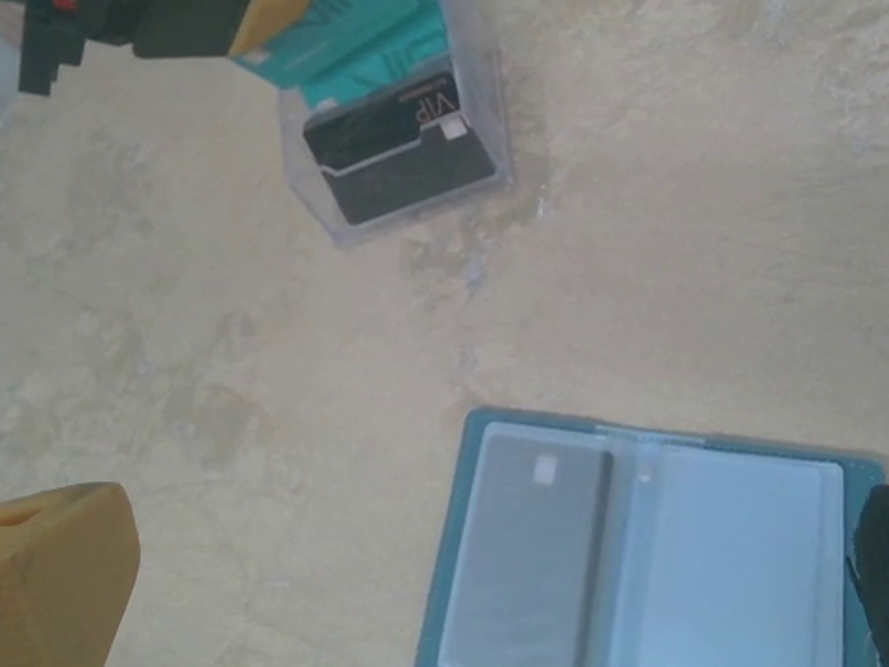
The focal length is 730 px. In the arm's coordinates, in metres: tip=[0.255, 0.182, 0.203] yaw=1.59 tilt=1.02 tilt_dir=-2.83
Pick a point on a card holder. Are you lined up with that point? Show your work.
Card holder: at (738, 558)
Spot straight below the gripper: (741, 594)
Offset right in the picture ≈ 0.000 m
Offset up in the picture ≈ 0.011 m
Picture right, in the arm's axes = (cos(yaw), sin(yaw)) = (cos(1.59), sin(1.59)) = (-0.019, 1.000)
Picture up, in the arm's axes = (-sin(yaw), cos(yaw)) = (-1.000, -0.019)
Move = offset right · picture right + offset up · picture up = 0.000 · (-0.019, 1.000) + 0.011 · (-1.000, -0.019) = (-0.011, 0.000) m
New position = tip + move = (0.255, 0.182) + (-0.011, 0.000) = (0.244, 0.182) m
Length of the move = √((-0.011)² + 0.000²) = 0.011 m
Lined up (within 0.02 m)? 0.011 < 0.02, so yes
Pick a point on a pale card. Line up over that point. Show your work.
Pale card: at (534, 558)
Spot straight below the gripper: (741, 594)
Offset right in the picture ≈ -0.074 m
Offset up in the picture ≈ 0.013 m
Picture right, in the arm's axes = (cos(yaw), sin(yaw)) = (cos(1.59), sin(1.59)) = (-0.019, 1.000)
Picture up, in the arm's axes = (-sin(yaw), cos(yaw)) = (-1.000, -0.019)
Move = offset right · picture right + offset up · picture up = -0.074 · (-0.019, 1.000) + 0.013 · (-1.000, -0.019) = (-0.012, -0.074) m
New position = tip + move = (0.255, 0.182) + (-0.012, -0.074) = (0.243, 0.108) m
Length of the move = √((-0.012)² + (-0.074)²) = 0.075 m
Lined up before the move (within 0.02 m)? 0.075 ≥ 0.02, so no
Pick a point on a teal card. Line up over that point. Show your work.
Teal card: at (358, 2)
Spot straight below the gripper: (741, 594)
Offset right in the picture ≈ -0.123 m
Offset up in the picture ≈ 0.250 m
Picture right, in the arm's axes = (cos(yaw), sin(yaw)) = (cos(1.59), sin(1.59)) = (-0.019, 1.000)
Picture up, in the arm's axes = (-sin(yaw), cos(yaw)) = (-1.000, -0.019)
Move = offset right · picture right + offset up · picture up = -0.123 · (-0.019, 1.000) + 0.250 · (-1.000, -0.019) = (-0.248, -0.128) m
New position = tip + move = (0.255, 0.182) + (-0.248, -0.128) = (0.007, 0.054) m
Length of the move = √((-0.248)² + (-0.128)²) = 0.279 m
Lined up before the move (within 0.02 m)? 0.279 ≥ 0.02, so no
